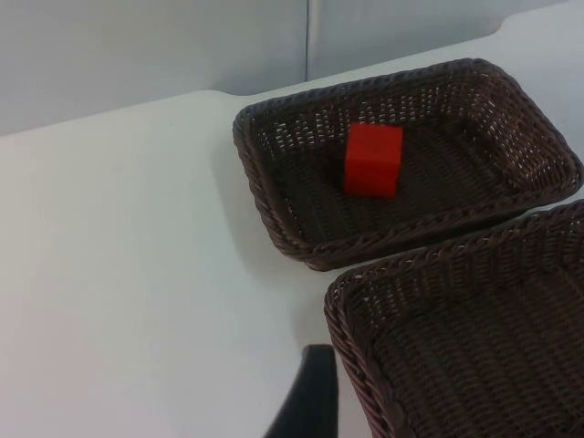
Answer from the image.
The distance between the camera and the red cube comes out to 51 cm.
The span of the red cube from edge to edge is 5 cm.
